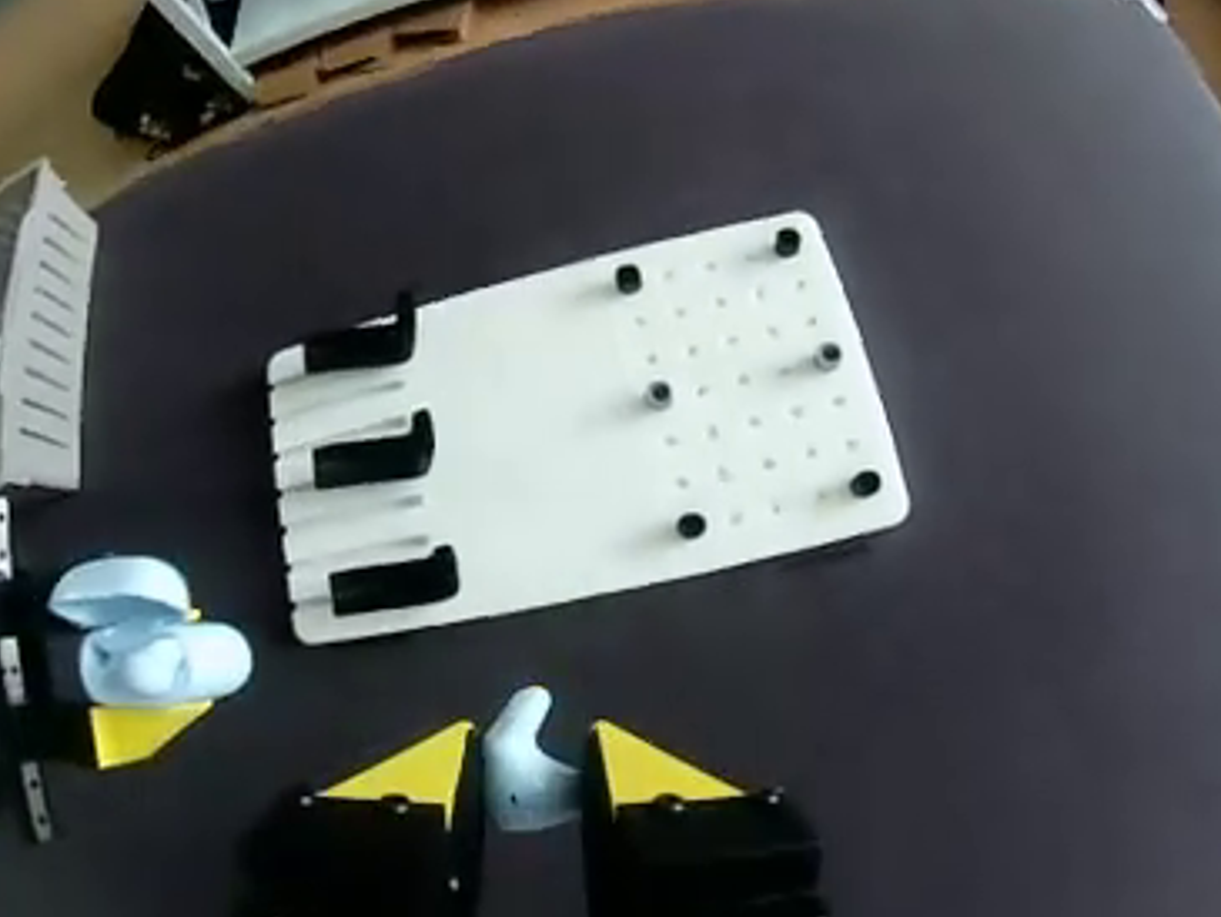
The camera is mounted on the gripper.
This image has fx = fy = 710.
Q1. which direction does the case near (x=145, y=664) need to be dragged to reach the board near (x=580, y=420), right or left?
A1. Right.

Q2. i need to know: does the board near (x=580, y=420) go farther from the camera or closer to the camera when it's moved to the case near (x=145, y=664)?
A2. Closer.

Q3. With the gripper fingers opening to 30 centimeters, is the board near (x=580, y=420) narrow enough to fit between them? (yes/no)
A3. Yes.

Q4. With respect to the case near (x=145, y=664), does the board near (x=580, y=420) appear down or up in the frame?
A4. Up.

